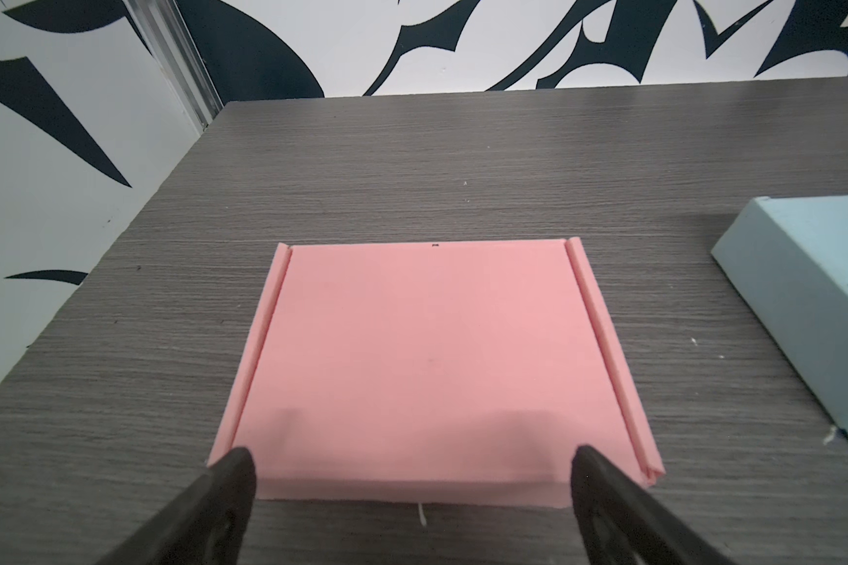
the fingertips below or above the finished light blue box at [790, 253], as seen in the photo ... below
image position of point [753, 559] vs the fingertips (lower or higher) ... lower
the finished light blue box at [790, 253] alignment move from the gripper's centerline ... right 18.4 centimeters, then up 2.8 centimeters
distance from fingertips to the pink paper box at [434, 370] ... 4.2 centimeters
